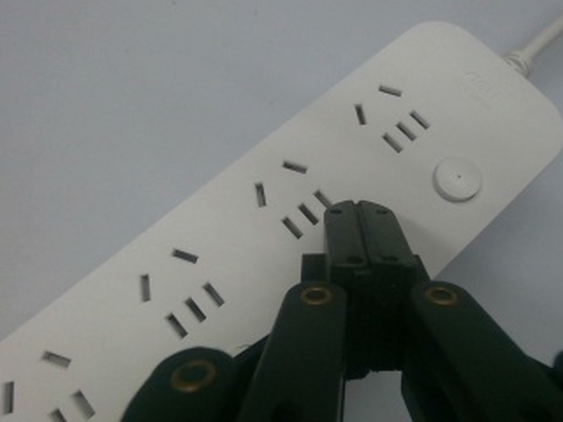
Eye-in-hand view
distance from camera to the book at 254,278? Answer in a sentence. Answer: This photo doesn't show any book.
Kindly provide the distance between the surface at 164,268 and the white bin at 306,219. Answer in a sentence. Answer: I don't see a white bin.
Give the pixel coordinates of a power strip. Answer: 233,238
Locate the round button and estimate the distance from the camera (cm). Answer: 456,180, 11.2cm
